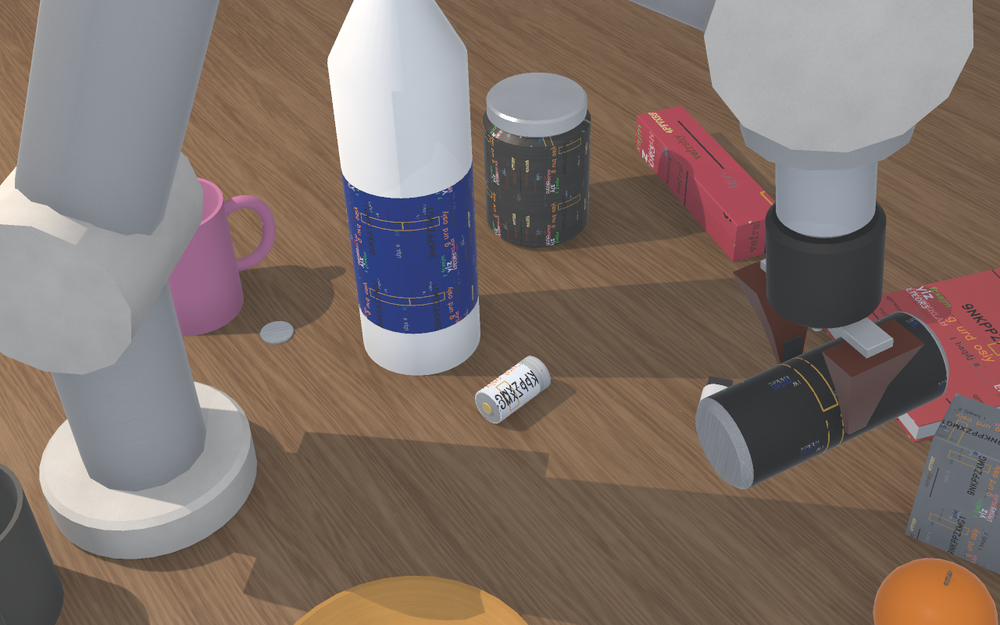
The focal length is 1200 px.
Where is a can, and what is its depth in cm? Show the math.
Position in the image: (805, 409)
Edge pixels: (802, 354), (844, 442)
Size in the image = sqrt((844 - 802)**2 + (442 - 354)**2) = 98 px
Real size ~ 5.2 cm
Distance from the camera = focal length * real size / size in the image = 1200 * 5.2 / 98 = 63.7 cm
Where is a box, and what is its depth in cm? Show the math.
Position in the image: (705, 180)
Edge pixels: (681, 201), (731, 158)
Size in the image = sqrt((731 - 681)**2 + (201 - 158)**2) = 66 px
Real size ~ 5.5 cm
Distance from the camera = focal length * real size / size in the image = 1200 * 5.5 / 66 = 100.0 cm
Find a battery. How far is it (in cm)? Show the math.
Position in the image: (512, 389)
Edge pixels: (480, 412), (545, 366)
Size in the image = sqrt((545 - 480)**2 + (412 - 366)**2) = 80 px
Real size ~ 5.6 cm
Distance from the camera = focal length * real size / size in the image = 1200 * 5.6 / 80 = 84.0 cm
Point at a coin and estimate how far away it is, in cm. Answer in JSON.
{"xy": [276, 332], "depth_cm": 90.9}
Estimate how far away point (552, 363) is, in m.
0.878
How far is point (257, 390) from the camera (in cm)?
86.4
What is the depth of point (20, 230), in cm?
59.8
